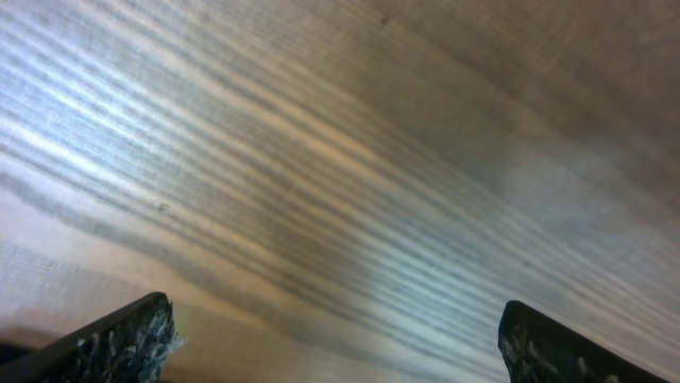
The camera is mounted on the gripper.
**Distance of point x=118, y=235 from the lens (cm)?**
17.4 centimeters.

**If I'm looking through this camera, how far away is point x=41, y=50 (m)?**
0.130 meters.

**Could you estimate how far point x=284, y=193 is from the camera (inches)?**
6.6 inches.

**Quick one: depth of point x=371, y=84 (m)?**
0.145 meters.

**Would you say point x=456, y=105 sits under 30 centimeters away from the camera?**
Yes.

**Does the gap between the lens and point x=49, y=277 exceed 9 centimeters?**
Yes.

